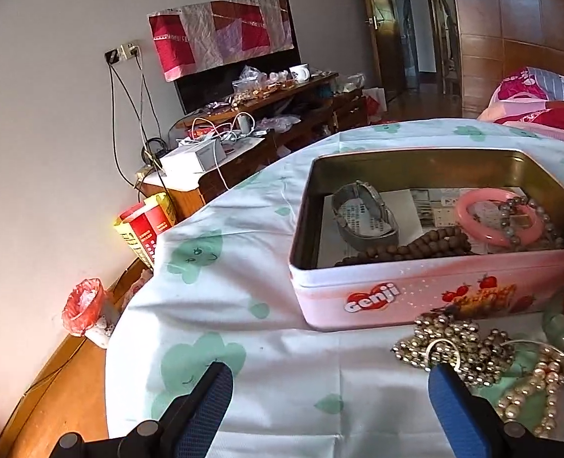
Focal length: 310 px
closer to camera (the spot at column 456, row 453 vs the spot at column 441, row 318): the spot at column 456, row 453
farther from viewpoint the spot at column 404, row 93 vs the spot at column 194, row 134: the spot at column 404, row 93
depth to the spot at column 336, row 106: 65.9 inches
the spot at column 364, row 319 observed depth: 6.1 inches
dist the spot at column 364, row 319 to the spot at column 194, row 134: 54.5 inches
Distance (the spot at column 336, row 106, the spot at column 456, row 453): 71.5 inches
